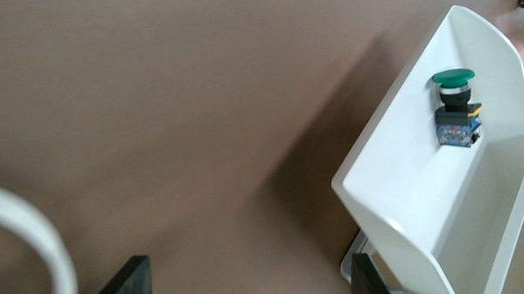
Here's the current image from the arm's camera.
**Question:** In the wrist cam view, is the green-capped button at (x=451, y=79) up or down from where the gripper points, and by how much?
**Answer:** Just 10.0 cm up.

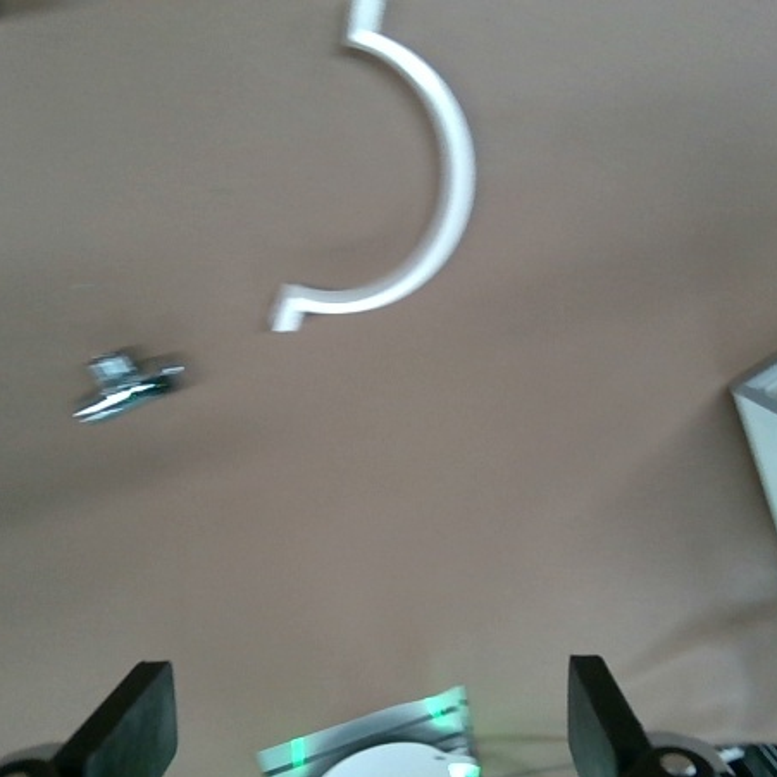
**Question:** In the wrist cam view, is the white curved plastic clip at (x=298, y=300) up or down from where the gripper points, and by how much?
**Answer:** Just 11.5 cm up.

